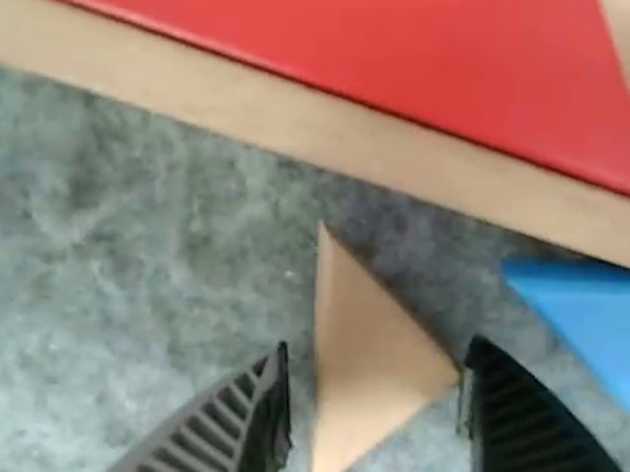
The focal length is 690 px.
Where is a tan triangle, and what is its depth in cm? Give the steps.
Position in the image: (365, 371)
Opposite edges: (314, 358), (452, 362)
Apparent size = sqrt((452 - 314)^2 + (362 - 358)^2) = 138 px
Physical size ≈ 2.3 cm
Depth = focal length * physical size / apparent size = 690 * 2.3 / 138 = 11.5 cm
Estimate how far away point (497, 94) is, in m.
0.095
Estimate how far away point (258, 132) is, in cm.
9.6
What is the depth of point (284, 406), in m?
0.118
